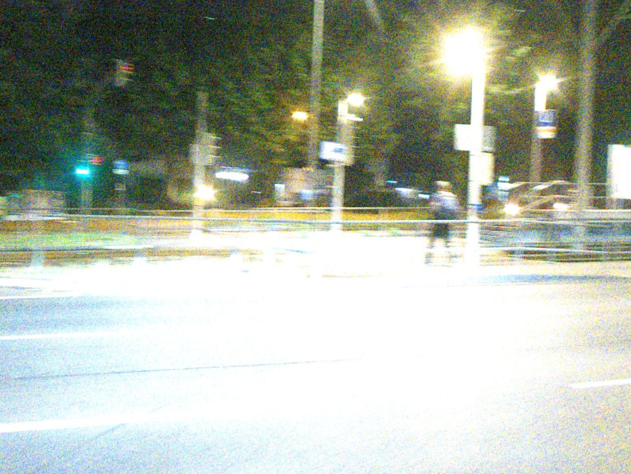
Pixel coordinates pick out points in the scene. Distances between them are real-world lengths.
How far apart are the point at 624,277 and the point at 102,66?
3370 centimetres

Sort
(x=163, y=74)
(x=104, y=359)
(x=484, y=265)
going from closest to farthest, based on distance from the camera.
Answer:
(x=104, y=359) → (x=484, y=265) → (x=163, y=74)

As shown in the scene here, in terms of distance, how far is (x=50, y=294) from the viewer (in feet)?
37.4

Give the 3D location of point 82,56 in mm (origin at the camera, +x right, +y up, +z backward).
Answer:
(-12578, 9278, -43563)

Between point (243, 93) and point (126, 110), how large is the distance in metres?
6.35

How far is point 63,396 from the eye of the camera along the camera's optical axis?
6131mm

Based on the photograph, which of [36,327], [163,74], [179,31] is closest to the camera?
[36,327]

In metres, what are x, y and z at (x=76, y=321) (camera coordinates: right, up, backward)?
(-2.74, -0.92, -9.32)

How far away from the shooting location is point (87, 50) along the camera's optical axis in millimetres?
43739

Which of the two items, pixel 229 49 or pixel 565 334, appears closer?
pixel 565 334

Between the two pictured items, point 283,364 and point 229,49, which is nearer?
point 283,364

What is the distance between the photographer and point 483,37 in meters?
43.0

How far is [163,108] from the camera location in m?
42.4

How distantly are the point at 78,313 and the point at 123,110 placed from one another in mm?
34637

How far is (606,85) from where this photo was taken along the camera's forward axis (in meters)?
53.0

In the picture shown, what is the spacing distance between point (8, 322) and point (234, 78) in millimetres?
34864

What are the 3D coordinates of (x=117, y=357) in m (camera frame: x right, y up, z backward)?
(-1.83, -1.06, -7.54)

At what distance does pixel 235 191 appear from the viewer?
53.1 m

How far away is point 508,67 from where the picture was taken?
39.1 m

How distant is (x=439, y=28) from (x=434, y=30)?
39.8 inches

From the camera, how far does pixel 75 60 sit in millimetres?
43677

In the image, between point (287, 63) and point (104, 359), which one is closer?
point (104, 359)

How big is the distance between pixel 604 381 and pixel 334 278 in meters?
6.22
